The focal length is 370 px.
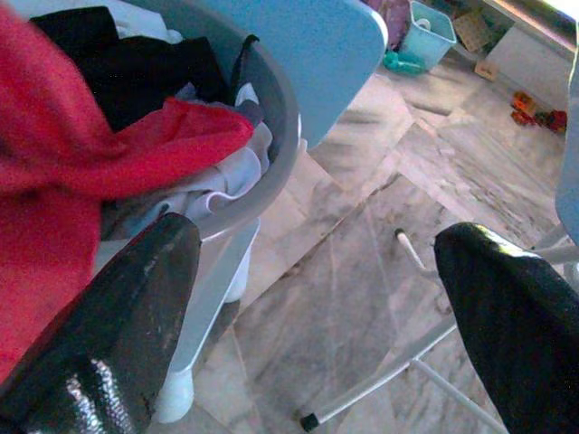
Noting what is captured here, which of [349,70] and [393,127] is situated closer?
[349,70]

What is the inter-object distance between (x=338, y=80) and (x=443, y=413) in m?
0.81

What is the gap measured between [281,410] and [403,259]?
20.92 inches

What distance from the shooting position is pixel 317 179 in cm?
110.3

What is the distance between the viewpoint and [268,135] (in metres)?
0.31

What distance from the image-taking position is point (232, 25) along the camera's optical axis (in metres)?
0.37

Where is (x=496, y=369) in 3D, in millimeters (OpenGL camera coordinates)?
(44, -33, -77)

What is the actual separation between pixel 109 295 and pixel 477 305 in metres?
0.08

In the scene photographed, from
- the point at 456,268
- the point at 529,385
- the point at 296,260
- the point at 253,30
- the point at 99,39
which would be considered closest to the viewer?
the point at 529,385

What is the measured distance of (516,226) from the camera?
1.28 meters

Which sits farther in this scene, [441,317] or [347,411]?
[441,317]

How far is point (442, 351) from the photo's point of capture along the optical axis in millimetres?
922

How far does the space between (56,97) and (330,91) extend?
11.55 inches

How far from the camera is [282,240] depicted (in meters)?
0.95

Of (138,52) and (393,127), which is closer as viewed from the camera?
(138,52)

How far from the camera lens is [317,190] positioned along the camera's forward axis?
1078 mm

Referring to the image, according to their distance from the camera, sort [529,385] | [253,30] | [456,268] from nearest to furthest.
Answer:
[529,385] → [456,268] → [253,30]

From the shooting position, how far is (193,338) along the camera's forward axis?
1.573 ft

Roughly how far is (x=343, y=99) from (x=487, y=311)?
37.5 cm

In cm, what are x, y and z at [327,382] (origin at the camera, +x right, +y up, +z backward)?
(7.8, -36.7, -78.6)

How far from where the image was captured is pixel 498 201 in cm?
133.2

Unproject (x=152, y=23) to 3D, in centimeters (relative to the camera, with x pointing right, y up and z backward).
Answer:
(-13.7, 18.9, -35.6)

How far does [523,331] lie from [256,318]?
78.7cm
